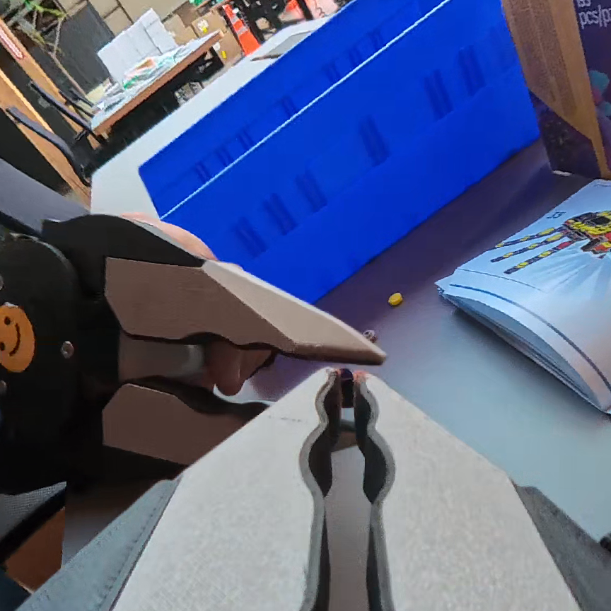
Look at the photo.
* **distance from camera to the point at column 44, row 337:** 0.22 meters
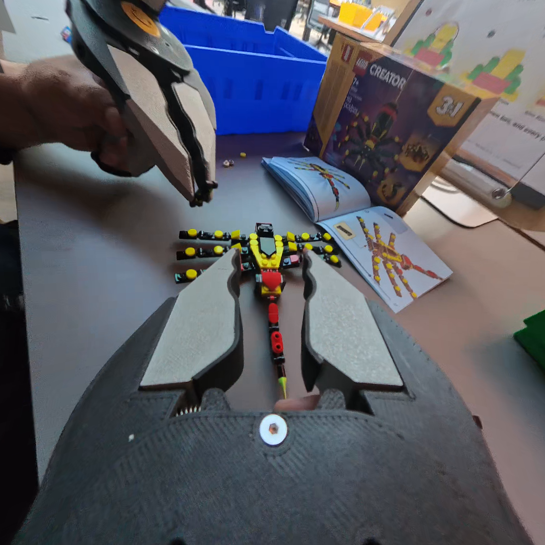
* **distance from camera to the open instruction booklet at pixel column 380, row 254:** 0.26 meters
